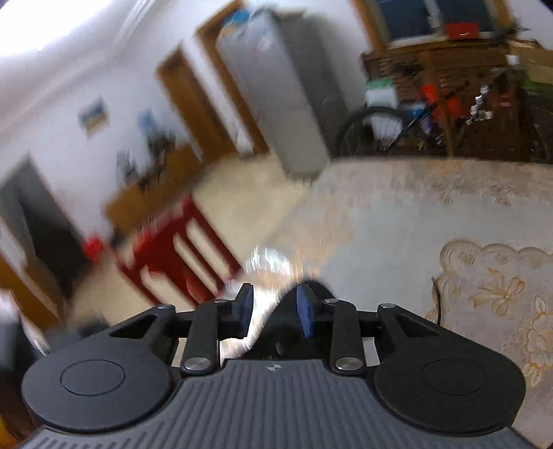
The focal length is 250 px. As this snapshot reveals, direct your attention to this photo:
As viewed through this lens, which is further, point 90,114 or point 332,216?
point 90,114

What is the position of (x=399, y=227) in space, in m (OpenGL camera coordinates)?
(0.193, -0.002, -0.369)

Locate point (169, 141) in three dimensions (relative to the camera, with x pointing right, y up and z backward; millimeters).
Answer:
(-1649, 1322, -3657)

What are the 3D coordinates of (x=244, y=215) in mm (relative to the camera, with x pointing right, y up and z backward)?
(-276, 100, -2358)

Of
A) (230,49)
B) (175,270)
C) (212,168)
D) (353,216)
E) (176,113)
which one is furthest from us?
(212,168)

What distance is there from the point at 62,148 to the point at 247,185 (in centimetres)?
285.0

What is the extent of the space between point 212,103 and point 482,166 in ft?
10.473

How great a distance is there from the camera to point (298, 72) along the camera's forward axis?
1.625 meters

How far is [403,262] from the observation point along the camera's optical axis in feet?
1.052

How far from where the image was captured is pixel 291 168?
7.539ft

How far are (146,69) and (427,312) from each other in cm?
397.6

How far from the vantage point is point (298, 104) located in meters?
1.767

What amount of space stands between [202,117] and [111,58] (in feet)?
5.619

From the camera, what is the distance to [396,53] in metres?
1.018

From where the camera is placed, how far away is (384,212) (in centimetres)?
41.0

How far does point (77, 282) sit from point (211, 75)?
10.680 ft

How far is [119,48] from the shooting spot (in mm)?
2379

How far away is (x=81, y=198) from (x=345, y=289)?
387.0 cm

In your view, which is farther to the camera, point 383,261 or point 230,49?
point 230,49

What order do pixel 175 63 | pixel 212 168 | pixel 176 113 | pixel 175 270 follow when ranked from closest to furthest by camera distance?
pixel 175 270, pixel 175 63, pixel 176 113, pixel 212 168

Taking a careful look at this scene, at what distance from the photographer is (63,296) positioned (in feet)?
8.480

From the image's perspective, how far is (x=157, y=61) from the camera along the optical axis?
2657 mm
